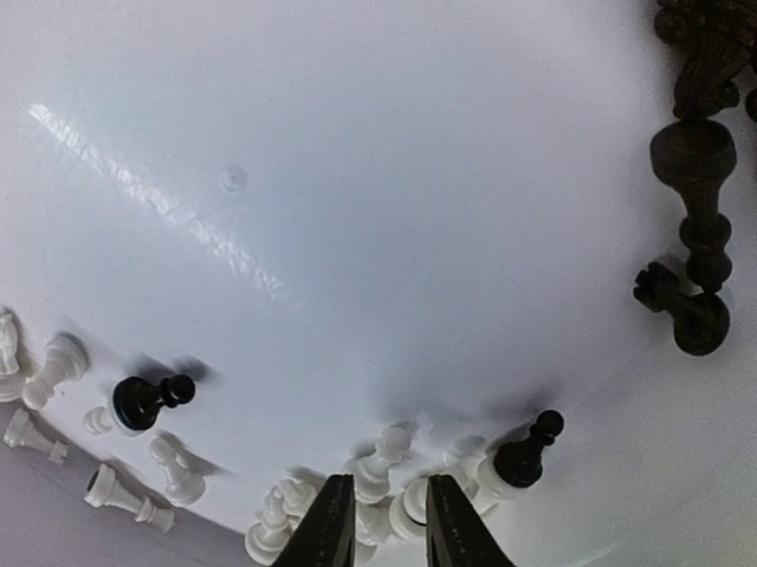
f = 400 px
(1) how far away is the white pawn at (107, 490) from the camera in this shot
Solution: It's about 116mm away.
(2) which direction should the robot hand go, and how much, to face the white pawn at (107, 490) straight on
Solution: Approximately 111mm left and 36mm down.
